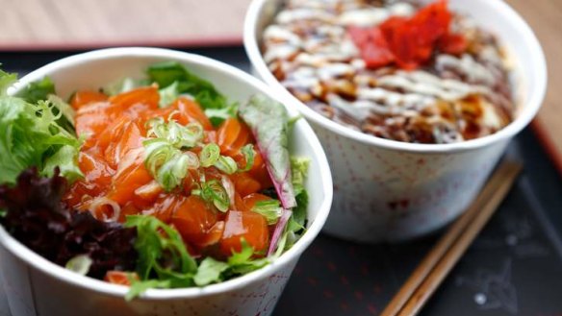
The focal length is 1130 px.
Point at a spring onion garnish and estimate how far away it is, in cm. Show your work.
Position in the image: (167, 162)
Edge pixels: (142, 143), (185, 176)
Span in pixels = sqrt((185 - 142)^2 + (176 - 143)^2) = 54 px
Real span ≈ 2.2 cm
Depth = focal length * real span / span in pixels = 1130 * 2.2 / 54 = 46.0 cm
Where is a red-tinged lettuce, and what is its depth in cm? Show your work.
Position in the image: (273, 154)
Edge pixels: (260, 94), (281, 250)
Span in pixels = sqrt((281 - 260)^2 + (250 - 94)^2) = 157 px
Real span ≈ 7.0 cm
Depth = focal length * real span / span in pixels = 1130 * 7.0 / 157 = 50.4 cm
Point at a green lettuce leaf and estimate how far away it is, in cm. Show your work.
Position in the image: (186, 84)
Edge pixels: (150, 65), (228, 105)
Span in pixels = sqrt((228 - 150)^2 + (105 - 65)^2) = 88 px
Real span ≈ 4.1 cm
Depth = focal length * real span / span in pixels = 1130 * 4.1 / 88 = 52.6 cm
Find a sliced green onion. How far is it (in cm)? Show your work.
Position in the image: (176, 132)
Edge pixels: (147, 126), (202, 137)
Span in pixels = sqrt((202 - 147)^2 + (137 - 126)^2) = 56 px
Real span ≈ 2.3 cm
Depth = focal length * real span / span in pixels = 1130 * 2.3 / 56 = 46.4 cm
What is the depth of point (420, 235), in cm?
58.3
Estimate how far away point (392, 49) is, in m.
0.58
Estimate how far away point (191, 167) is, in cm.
46.1
